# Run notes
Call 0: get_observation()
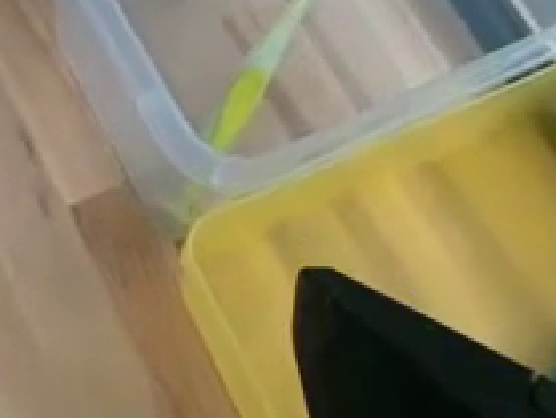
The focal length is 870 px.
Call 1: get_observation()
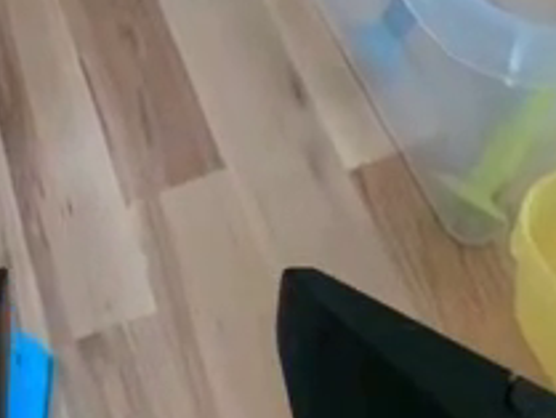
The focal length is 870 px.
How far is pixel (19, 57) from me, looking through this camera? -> 39.0 cm
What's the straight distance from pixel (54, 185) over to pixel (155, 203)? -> 4.6 cm
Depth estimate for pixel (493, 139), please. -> 31.8 cm
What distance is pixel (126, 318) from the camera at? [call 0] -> 44.3 cm
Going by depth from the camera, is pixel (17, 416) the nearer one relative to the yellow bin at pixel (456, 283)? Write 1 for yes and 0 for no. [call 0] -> 1
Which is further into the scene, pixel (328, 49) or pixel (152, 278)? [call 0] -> pixel (328, 49)
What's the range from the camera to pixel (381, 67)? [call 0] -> 53.5 cm
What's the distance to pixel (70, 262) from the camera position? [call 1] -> 34.5 cm
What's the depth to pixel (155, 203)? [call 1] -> 35.5 cm
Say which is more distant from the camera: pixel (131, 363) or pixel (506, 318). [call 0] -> pixel (506, 318)
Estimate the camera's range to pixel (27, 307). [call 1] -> 33.6 cm
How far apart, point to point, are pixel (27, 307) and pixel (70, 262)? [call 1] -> 2.5 cm
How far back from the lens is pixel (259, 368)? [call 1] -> 32.5 cm
